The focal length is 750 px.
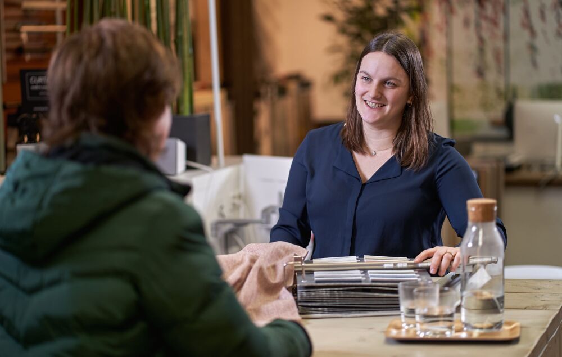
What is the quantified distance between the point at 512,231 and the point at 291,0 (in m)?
4.63

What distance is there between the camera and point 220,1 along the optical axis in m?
6.20

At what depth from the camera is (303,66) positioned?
8.23 m

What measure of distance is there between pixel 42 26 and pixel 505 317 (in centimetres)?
289

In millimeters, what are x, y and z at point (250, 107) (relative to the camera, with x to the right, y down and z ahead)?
(-259, -600, 6367)

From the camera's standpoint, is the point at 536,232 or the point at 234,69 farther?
the point at 234,69

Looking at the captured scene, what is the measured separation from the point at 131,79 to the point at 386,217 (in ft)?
3.56

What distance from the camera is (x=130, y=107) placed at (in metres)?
1.03

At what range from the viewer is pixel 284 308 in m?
1.45

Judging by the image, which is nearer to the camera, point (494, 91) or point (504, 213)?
point (504, 213)

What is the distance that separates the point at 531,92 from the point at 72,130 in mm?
6601

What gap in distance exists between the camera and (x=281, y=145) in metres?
7.33

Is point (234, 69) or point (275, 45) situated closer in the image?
point (234, 69)

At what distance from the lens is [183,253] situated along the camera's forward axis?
99 cm

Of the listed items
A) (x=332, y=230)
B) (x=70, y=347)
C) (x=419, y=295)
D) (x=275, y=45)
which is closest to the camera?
(x=70, y=347)

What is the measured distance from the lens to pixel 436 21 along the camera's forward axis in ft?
23.7

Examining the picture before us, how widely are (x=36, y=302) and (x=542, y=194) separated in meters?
3.71

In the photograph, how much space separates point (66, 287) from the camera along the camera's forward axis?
99cm

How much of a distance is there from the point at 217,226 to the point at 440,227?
1329mm

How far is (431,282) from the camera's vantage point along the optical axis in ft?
4.58

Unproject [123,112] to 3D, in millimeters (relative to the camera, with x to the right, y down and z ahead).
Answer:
(-216, -91, 1034)

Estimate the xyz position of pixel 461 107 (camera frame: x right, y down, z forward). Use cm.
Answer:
(176, -69, 731)

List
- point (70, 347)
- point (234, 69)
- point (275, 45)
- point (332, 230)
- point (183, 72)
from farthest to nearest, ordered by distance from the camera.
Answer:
point (275, 45), point (234, 69), point (183, 72), point (332, 230), point (70, 347)
